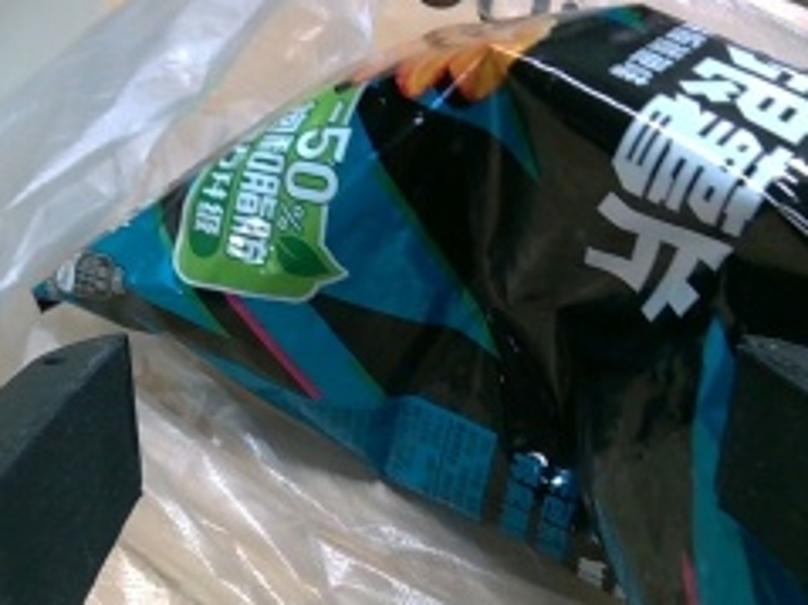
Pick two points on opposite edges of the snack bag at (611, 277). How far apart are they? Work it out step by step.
Actual size ≈ 11.1 cm
Opposite edges: (468, 513), (750, 51)
Size in pixels = √((750 − 468)² + (513 − 51)²) = 541 px
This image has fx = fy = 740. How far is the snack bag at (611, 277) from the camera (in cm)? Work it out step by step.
Depth = focal length × actual size / size in pixels = 740 × 11.1 / 541 = 15.2 cm
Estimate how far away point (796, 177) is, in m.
0.109
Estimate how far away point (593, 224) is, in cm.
12.8
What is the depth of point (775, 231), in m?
0.106
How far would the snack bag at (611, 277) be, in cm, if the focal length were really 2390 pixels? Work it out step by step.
Depth = focal length × actual size / size in pixels = 2390 × 11.1 / 541 = 49.0 cm
